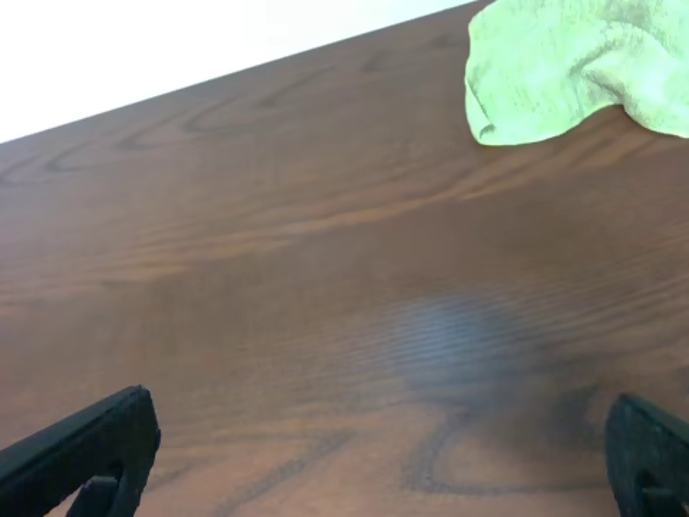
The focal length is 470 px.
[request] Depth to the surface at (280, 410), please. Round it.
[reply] ~33 cm
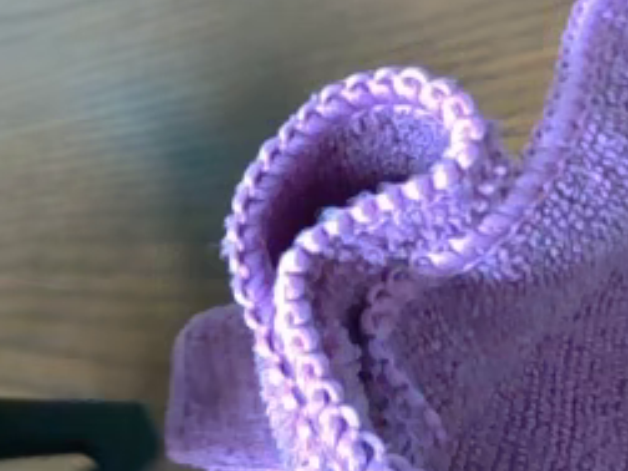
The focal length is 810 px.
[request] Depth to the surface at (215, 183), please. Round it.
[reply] ~30 cm
